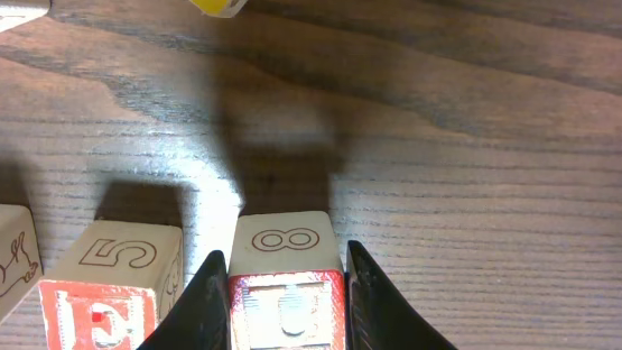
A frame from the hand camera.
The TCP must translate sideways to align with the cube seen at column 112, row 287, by 4.1 cm to the left.
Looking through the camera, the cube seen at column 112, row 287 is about 9.2 cm away.
